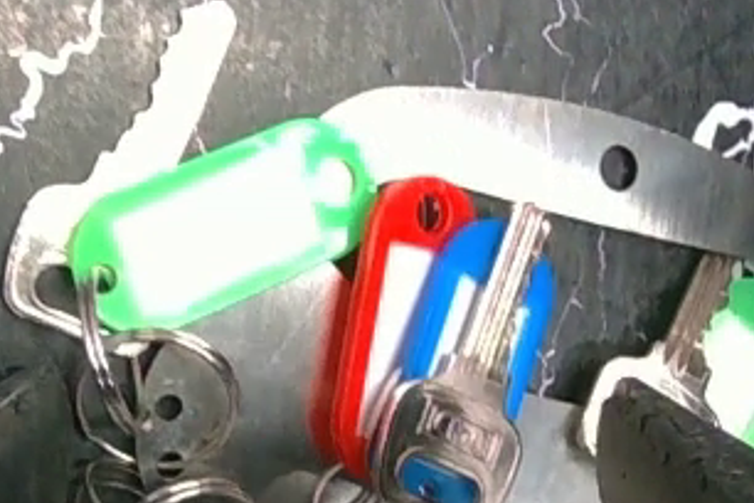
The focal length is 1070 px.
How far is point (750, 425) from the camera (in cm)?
19.0
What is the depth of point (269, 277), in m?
0.16
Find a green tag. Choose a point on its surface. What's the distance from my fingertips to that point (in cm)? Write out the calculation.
Where the fingertips would meet: at (328, 399), depth ~ 14.9 cm
Green tag: at (215, 230), depth ~ 15.3 cm
Ahead = object depth - fingertip depth = 15.3 - 14.9 = 0.4 cm
Right of the fingertips ~ -1.6 cm
Down from the fingertips ~ -2.4 cm
Straight-line distance = sqrt(ahead**2 + right**2 + down**2) = sqrt(0.4**2 + (-1.6)**2 + (-2.4)**2) = 2.9 cm
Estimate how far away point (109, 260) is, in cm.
14.8
